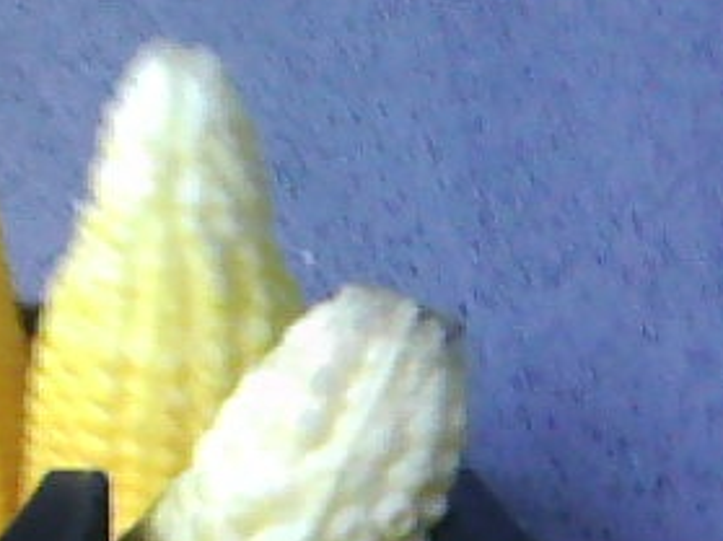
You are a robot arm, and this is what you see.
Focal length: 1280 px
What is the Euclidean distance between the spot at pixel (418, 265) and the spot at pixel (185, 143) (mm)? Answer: 242 mm
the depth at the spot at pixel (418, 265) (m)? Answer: 0.402 m
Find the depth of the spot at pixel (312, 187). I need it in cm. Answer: 43.0 cm
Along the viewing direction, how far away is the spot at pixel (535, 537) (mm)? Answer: 345 mm
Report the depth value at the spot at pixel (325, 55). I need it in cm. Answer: 46.5 cm
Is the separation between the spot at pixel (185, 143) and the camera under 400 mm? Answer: yes
